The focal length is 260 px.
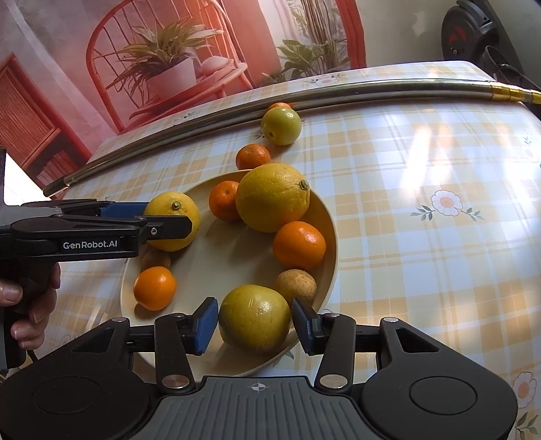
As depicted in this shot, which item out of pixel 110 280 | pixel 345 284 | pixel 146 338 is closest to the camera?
pixel 146 338

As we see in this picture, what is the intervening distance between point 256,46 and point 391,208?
0.719 meters

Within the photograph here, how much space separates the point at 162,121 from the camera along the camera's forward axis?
0.521 metres

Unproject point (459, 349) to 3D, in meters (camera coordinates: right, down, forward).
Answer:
(0.128, 0.082, 0.130)

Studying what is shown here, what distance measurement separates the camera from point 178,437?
0.120ft

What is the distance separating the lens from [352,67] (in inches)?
34.40

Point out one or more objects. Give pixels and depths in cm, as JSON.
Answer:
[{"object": "greenish orange", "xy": [255, 318], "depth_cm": 11.8}]

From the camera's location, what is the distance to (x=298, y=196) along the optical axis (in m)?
0.194

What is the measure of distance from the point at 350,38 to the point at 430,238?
91.0 centimetres

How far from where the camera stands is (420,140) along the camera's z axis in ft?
0.841

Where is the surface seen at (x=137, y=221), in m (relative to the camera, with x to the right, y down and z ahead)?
(-0.087, 0.000, 0.162)

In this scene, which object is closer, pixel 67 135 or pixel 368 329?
pixel 368 329

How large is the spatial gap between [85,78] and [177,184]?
0.515 meters

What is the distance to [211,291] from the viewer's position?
8.44 inches

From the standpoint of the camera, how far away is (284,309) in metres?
0.128

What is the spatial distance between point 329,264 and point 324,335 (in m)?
0.090

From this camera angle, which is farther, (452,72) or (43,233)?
(452,72)

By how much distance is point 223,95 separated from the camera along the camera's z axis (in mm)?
735
